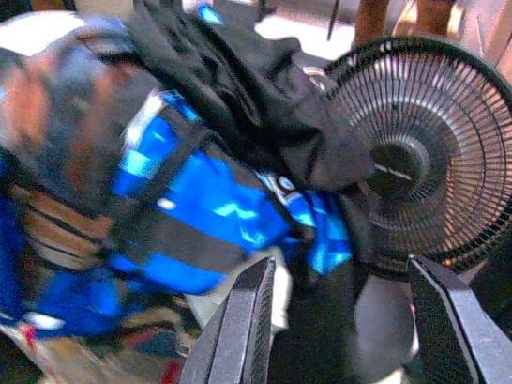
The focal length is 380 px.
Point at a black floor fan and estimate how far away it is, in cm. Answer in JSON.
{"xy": [441, 120], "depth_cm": 49.6}
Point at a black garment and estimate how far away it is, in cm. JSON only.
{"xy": [240, 78], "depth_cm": 32.1}
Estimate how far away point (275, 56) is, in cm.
37.6
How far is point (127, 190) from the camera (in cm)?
22.7
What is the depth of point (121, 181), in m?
0.226
